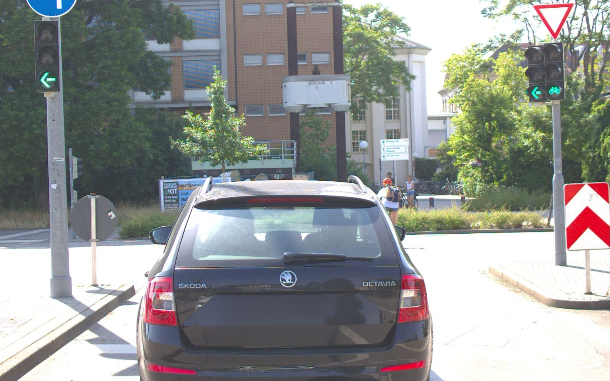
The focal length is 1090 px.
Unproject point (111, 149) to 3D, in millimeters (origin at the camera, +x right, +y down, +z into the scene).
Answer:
(-9057, -1735, 51422)

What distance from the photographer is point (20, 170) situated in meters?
62.4

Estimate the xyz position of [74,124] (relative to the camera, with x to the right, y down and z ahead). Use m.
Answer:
(-10.64, -2.85, 50.60)

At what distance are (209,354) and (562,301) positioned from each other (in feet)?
24.3

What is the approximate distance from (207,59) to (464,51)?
18412 millimetres

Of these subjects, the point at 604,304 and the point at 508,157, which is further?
the point at 508,157

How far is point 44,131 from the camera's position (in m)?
49.4

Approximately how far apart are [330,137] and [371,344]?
5977 centimetres

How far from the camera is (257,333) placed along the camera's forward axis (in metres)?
5.51

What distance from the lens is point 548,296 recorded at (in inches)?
496

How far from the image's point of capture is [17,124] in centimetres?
4933

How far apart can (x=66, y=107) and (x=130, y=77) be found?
13.0ft

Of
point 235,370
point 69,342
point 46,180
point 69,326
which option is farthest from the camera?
point 46,180

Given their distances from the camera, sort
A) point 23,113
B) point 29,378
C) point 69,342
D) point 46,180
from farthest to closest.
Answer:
point 46,180 → point 23,113 → point 69,342 → point 29,378

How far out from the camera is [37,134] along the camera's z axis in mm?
49335

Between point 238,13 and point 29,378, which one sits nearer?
point 29,378

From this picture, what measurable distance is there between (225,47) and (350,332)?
242ft

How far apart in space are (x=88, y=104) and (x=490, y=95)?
30468mm

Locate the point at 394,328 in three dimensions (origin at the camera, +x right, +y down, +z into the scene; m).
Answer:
(0.47, 0.73, 5.60)

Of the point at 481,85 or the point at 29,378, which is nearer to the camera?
the point at 29,378

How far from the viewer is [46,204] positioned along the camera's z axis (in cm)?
5552

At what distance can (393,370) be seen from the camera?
5.55 meters

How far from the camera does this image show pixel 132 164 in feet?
192
